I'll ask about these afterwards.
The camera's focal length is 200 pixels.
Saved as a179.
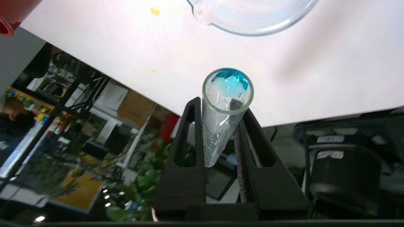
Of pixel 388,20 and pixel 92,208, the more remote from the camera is pixel 92,208.
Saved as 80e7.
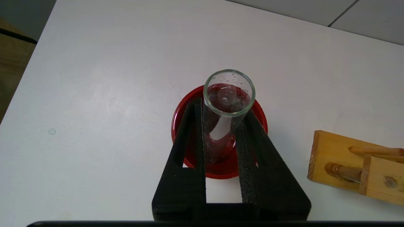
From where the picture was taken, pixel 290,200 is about 0.2ft away.
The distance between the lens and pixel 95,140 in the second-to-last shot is 8.6ft.
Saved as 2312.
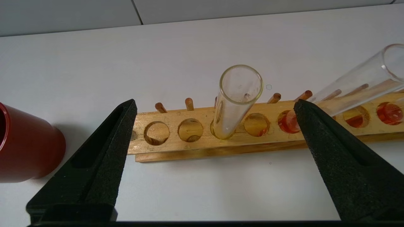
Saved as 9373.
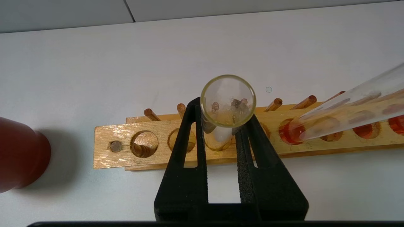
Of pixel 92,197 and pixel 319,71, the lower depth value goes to pixel 92,197.
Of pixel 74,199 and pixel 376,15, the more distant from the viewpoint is pixel 376,15.
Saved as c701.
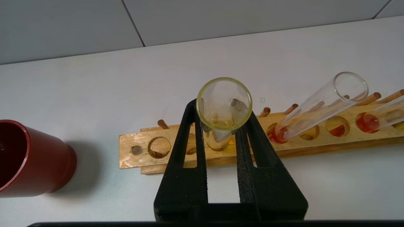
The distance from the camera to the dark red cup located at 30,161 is 0.7ft.
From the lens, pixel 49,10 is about 0.9ft away.
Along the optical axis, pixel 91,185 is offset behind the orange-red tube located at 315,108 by 0.5ft.
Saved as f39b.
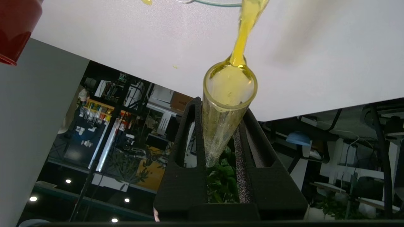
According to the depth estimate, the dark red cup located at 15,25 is 0.6ft from the camera.
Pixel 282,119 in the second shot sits 0.9ft from the camera.
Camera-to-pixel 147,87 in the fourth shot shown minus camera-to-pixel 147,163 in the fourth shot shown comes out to 0.4ft.
